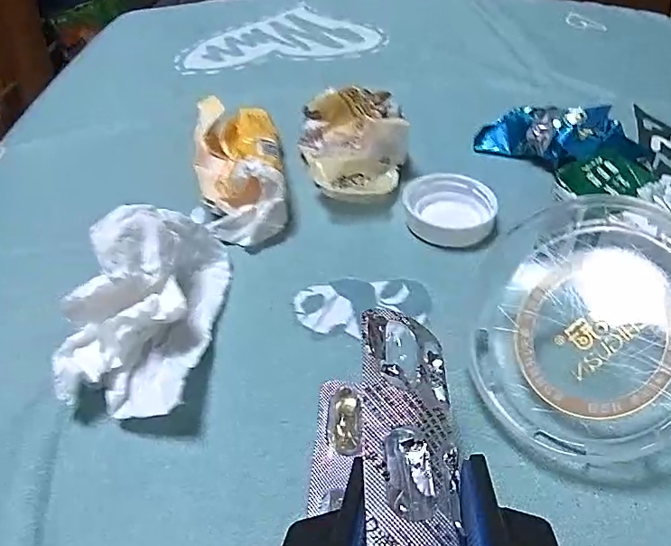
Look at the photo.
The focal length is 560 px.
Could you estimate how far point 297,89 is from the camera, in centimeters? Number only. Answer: 35.0
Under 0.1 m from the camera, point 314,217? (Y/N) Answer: N
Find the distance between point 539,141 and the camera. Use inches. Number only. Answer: 10.4
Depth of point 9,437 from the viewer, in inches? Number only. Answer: 6.8
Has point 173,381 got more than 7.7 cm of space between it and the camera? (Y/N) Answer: Y
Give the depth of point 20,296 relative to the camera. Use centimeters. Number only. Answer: 22.6
